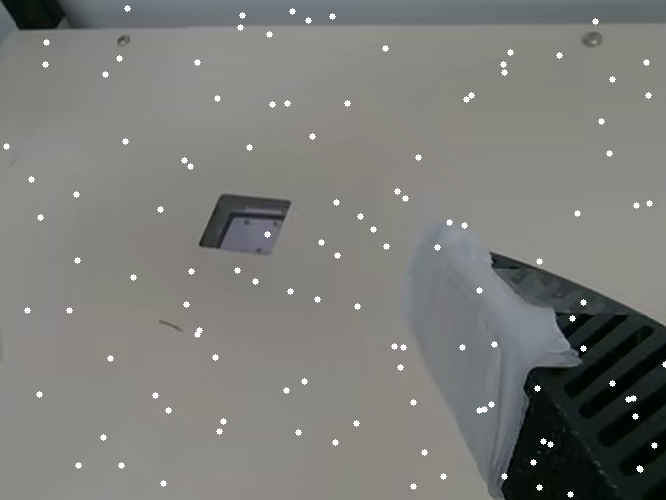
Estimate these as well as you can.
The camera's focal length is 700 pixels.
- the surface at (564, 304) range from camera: 9.3 cm.
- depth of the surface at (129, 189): 58.0 cm.
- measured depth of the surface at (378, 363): 44.5 cm.
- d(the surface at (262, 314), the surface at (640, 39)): 34.3 cm.
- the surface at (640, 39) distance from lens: 54.7 cm.
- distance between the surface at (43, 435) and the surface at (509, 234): 34.7 cm.
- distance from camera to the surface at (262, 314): 48.4 cm.
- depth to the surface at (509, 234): 47.7 cm.
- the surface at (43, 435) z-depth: 46.5 cm.
